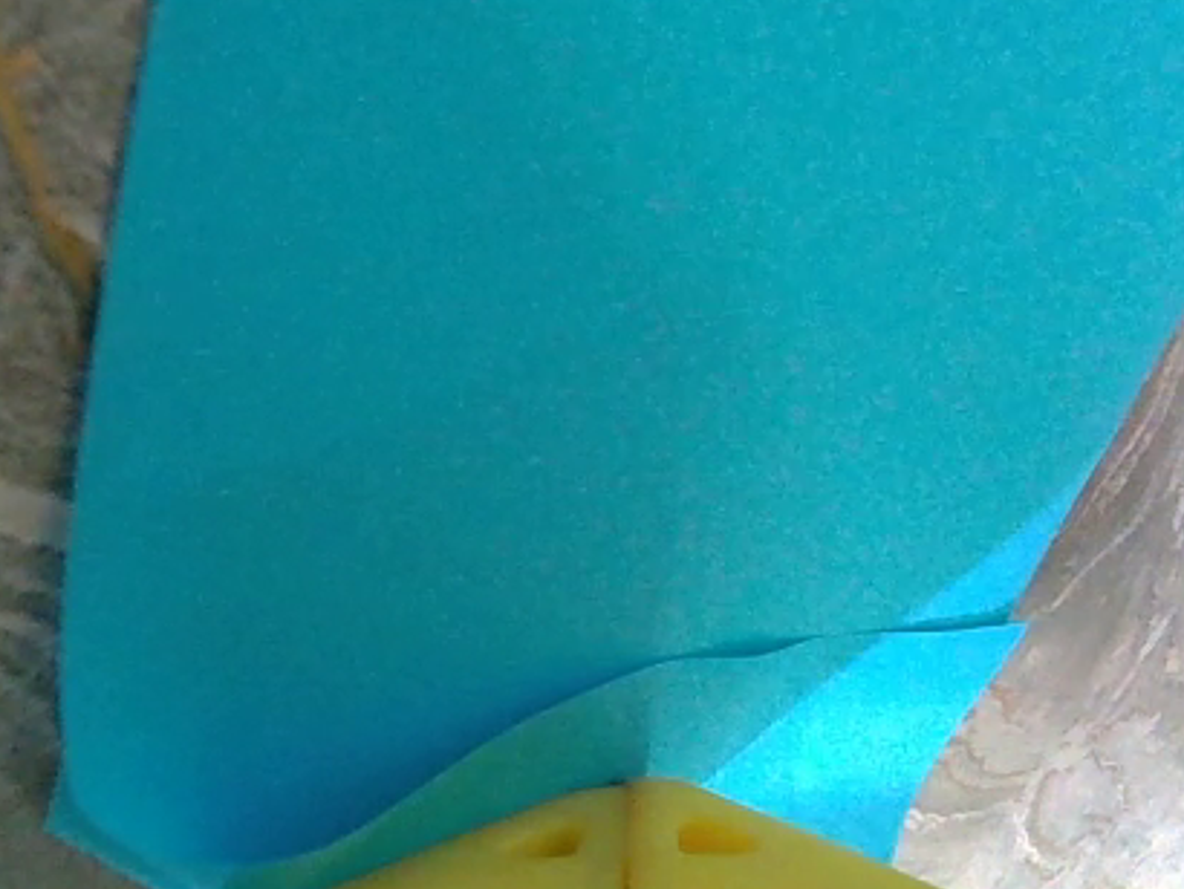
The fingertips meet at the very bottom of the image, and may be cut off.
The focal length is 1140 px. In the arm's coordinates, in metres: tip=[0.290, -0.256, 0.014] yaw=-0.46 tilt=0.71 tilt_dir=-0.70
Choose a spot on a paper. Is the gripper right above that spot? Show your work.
Paper: pixel (691, 160)
Where the gripper would land: (603, 833)
Gap right in the image ≈ 0.007 m
Gap up in the image ≈ 0.057 m
Image right, in the arm's axes = (cos(yaw), sin(yaw)) = (cos(-0.46), sin(-0.46)) = (0.896, -0.444)
Image up, in the arm's axes = (-sin(yaw), cos(yaw)) = (0.444, 0.896)
Move = gap right * image right + gap up * image up = 0.007 * (0.896, -0.444) + 0.057 * (0.444, 0.896) = (0.032, 0.048) m
New position = tip + move = (0.290, -0.256) + (0.032, 0.048) = (0.322, -0.208) m
Distance to move = sqrt(0.032^2 + 0.048^2) = 0.058 m
Lined up (within 0.02 m)? 0.058 >= 0.02, so no
